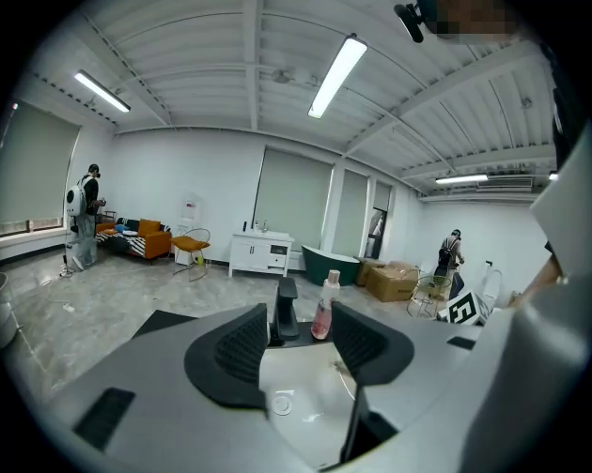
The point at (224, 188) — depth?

243.5 cm.

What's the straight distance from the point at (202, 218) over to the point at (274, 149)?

198.6 cm.

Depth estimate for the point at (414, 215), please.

350.9 cm.

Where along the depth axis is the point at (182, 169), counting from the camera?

218.2 cm.

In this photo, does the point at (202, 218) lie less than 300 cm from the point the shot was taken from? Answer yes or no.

Yes.

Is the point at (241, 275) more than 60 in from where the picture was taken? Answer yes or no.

Yes.

